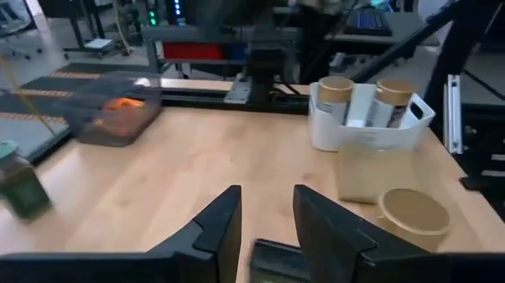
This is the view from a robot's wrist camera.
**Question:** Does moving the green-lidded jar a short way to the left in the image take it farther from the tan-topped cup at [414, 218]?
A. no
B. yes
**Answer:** B

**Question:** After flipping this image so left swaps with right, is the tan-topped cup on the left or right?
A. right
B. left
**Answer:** B

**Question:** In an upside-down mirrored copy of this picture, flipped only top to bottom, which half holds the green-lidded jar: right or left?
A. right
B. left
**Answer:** B

